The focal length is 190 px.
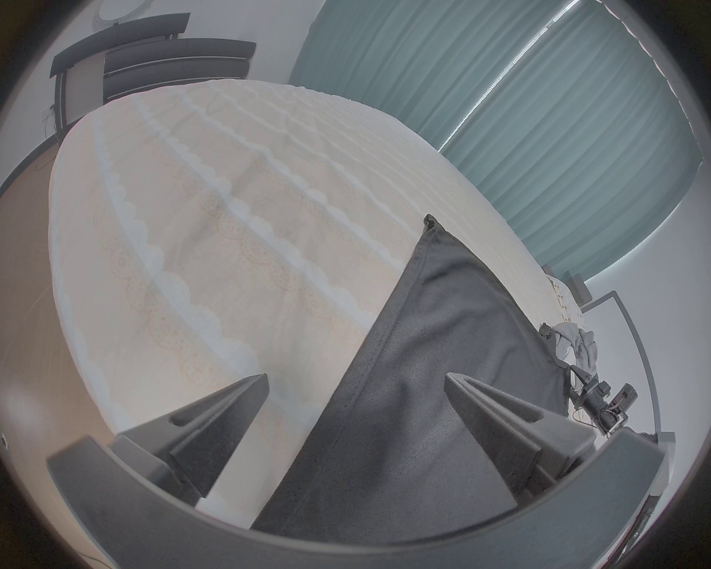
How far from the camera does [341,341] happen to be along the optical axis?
0.415 ft

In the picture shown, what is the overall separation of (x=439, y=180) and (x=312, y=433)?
614mm

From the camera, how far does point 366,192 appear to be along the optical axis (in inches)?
9.38

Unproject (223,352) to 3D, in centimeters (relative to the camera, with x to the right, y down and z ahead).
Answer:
(-7.1, 3.7, 8.9)

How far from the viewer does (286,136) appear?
0.225 metres

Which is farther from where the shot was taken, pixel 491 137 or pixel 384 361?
pixel 491 137

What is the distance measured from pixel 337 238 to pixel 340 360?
105 mm

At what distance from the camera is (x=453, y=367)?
0.520 feet

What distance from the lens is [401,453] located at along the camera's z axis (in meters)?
0.101

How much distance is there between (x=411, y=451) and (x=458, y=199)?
0.581m

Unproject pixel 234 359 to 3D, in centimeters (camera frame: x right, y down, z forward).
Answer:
(-6.5, 4.1, 9.0)

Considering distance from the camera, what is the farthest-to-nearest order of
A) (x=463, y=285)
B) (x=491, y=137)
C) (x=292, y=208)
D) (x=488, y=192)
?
(x=488, y=192)
(x=491, y=137)
(x=463, y=285)
(x=292, y=208)

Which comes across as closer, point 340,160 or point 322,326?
point 322,326

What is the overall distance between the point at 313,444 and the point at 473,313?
0.219m

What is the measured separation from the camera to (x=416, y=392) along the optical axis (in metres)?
0.129

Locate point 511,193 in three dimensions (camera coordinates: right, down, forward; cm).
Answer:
(117.6, -68.7, 110.6)

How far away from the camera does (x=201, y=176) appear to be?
12.7 cm

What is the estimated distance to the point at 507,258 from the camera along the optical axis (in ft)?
1.548

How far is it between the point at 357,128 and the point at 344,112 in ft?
0.438

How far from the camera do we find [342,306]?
5.53 inches

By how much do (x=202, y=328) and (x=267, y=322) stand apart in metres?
0.038

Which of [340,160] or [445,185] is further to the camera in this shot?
[445,185]

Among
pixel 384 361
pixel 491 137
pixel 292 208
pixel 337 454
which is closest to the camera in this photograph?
pixel 337 454
